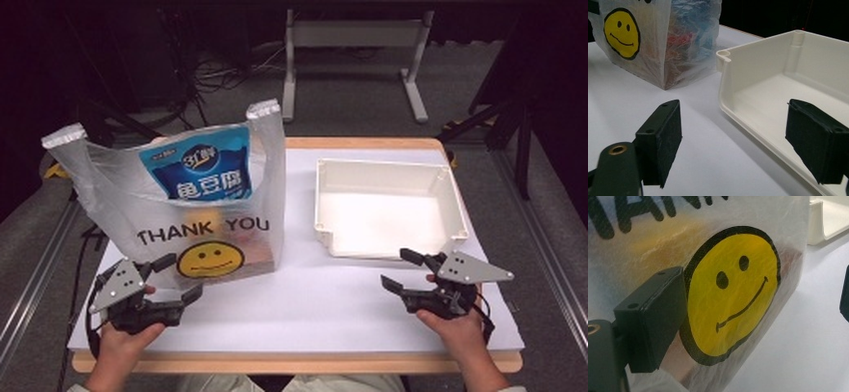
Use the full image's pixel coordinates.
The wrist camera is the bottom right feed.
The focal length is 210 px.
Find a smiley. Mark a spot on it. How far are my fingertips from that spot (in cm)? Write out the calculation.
Where the fingertips would meet: at (769, 287), depth ≈ 11.2 cm
Smiley: at (732, 295), depth ≈ 15.7 cm
Ahead = object depth − fingertip depth = 15.7 − 11.2 = 4.5 cm
Right of the fingertips ≈ -2.3 cm
Down from the fingertips ≈ 0.7 cm
Distance = √(ahead² + right² + down²) = √(4.5² + (-2.3)² + 0.7²) = 5.1 cm
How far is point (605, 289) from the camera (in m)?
0.084
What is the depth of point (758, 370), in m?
0.187
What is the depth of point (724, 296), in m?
0.150
